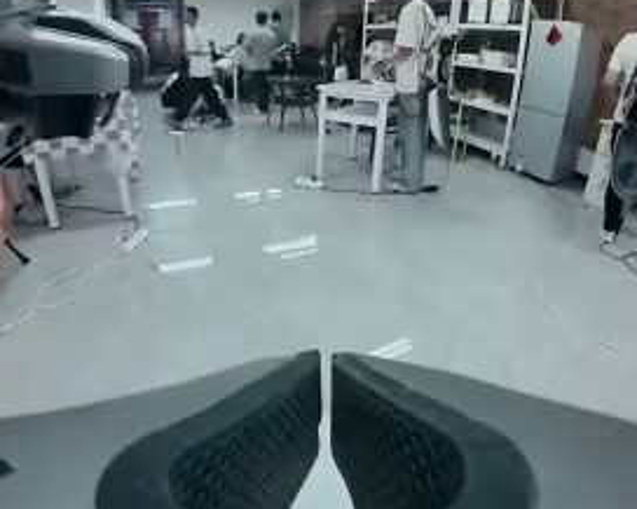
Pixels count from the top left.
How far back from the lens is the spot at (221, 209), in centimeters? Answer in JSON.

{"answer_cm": 231.5}

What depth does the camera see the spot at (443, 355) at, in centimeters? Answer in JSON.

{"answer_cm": 138.2}

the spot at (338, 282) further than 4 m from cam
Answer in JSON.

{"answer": false}

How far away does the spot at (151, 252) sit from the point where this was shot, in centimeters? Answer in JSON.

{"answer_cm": 187.8}

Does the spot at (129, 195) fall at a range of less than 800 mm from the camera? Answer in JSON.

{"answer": false}

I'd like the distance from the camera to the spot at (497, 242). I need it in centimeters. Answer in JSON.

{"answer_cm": 206.8}

